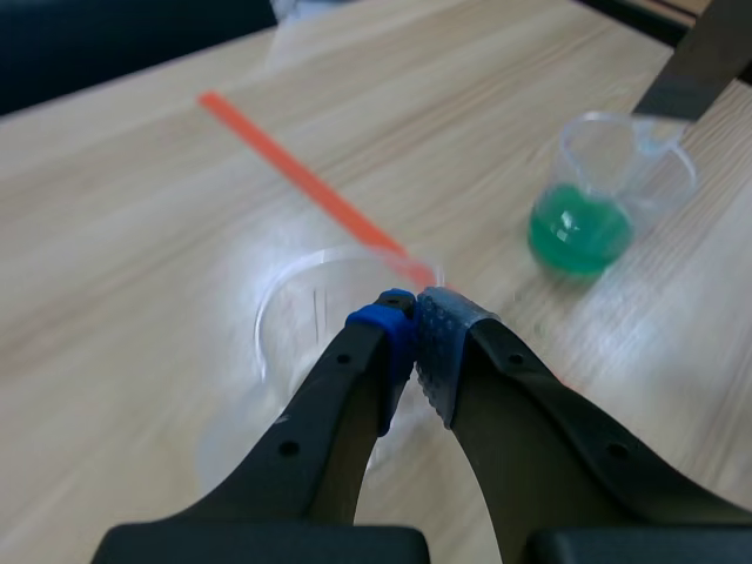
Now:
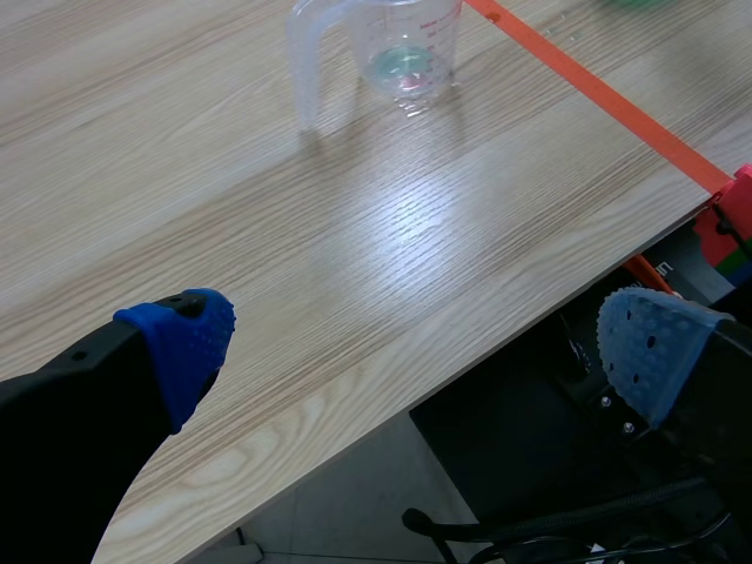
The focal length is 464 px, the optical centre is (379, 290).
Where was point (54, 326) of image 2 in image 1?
out of view
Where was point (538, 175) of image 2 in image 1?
out of view
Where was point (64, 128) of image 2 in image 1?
out of view
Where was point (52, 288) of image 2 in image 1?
out of view
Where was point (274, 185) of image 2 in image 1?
out of view
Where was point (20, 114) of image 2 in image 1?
out of view
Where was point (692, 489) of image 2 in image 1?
out of view
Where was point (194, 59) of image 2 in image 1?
[20, 387]
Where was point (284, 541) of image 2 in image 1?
out of view
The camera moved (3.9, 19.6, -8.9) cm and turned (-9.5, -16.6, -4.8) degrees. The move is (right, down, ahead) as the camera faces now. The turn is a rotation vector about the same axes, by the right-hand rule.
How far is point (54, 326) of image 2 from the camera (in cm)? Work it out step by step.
Same point in image 1: out of view, so can't triangulate
Depth by eye ≈ 29.9 cm
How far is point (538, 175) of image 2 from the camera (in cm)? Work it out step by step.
Same point in image 1: out of view, so can't triangulate
Depth by eye ≈ 31.5 cm
